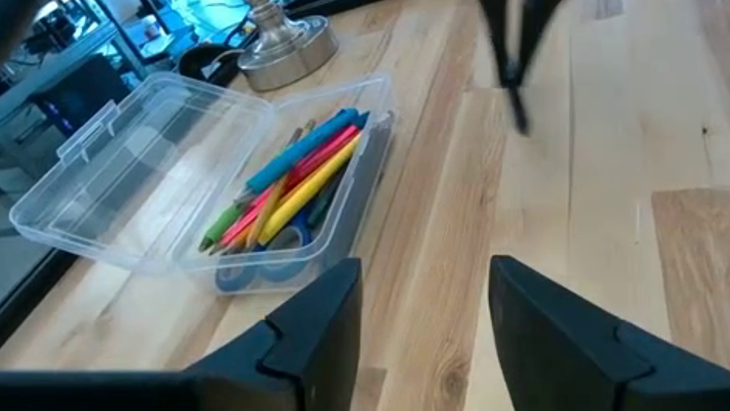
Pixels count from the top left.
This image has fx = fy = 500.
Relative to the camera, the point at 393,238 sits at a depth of 12.8 in.
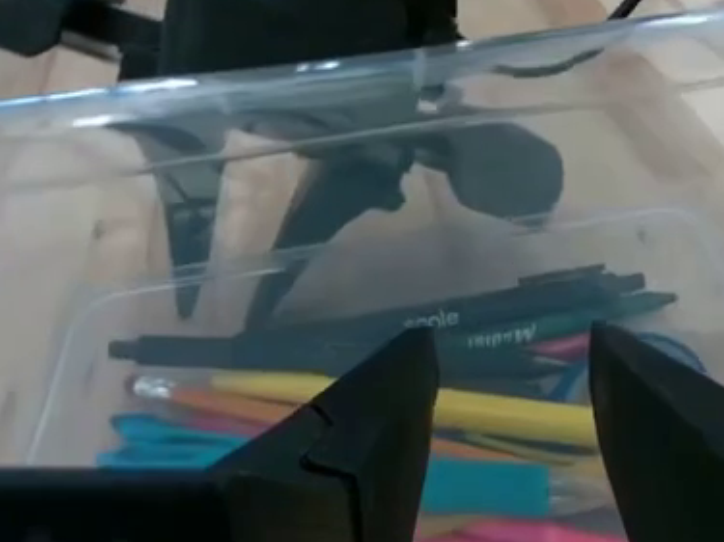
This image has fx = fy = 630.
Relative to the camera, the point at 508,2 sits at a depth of 14.3 in.
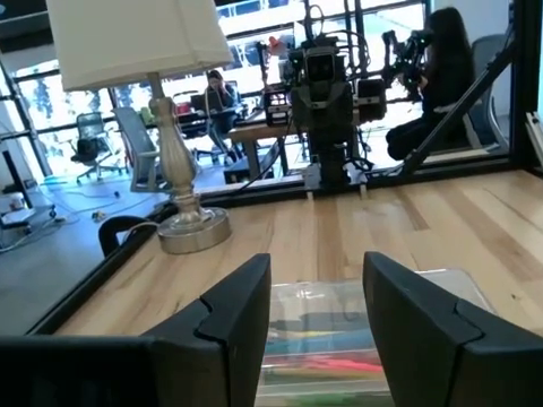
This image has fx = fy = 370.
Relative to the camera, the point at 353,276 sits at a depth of 17.3 in.
